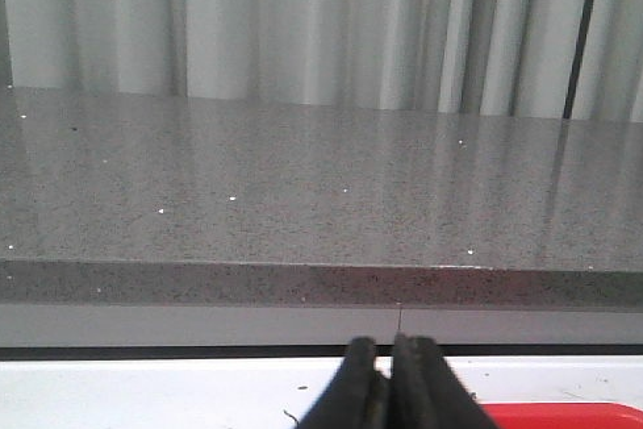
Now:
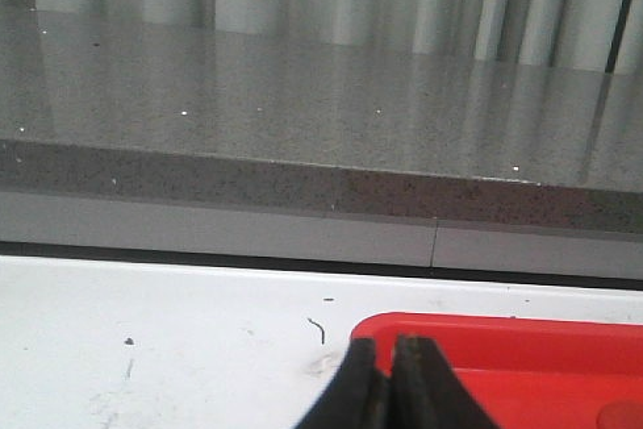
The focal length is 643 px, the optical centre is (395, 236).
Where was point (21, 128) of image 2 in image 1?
[10, 245]
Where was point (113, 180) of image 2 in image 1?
[98, 290]
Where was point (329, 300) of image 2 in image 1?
[303, 389]
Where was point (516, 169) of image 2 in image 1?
[471, 252]
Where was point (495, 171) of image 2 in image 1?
[451, 257]
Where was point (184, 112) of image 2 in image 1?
[162, 210]
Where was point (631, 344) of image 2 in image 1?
[576, 422]
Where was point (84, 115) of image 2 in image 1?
[68, 222]
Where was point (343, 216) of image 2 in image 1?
[313, 306]
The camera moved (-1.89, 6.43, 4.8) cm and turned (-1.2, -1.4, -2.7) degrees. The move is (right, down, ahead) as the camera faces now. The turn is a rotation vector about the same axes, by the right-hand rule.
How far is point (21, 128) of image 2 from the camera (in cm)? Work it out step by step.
Same point in image 1: (10, 245)
Lens distortion: small
Corrected for the turn = (10, 245) rotated by (1.2, 1.4, 2.7) degrees = (31, 214)
Parallax in y = 214 - 128 = 86 px
Pixels from centre = 214 - 236 = -22 px
Depth = (focal length * move down - pixels from centre * move ahead) / parallax = (643 * 6.43 - (-22) * 4.8) / 86 = (4134.49 - (-105.6)) / 86 = 4240.09 / 86 = 49.3 cm
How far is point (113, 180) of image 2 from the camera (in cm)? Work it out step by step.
Same point in image 1: (98, 290)
Lens distortion: small
Corrected for the turn = (98, 290) rotated by (1.2, 1.4, 2.7) degrees = (115, 262)
Parallax in y = 262 - 180 = 82 px
Pixels from centre = 262 - 236 = 26 px
Depth = (focal length * move down - pixels from centre * move ahead) / parallax = (643 * 6.43 - 26 * 4.8) / 82 = (4134.49 - 124.8) / 82 = 4009.69 / 82 = 48.9 cm
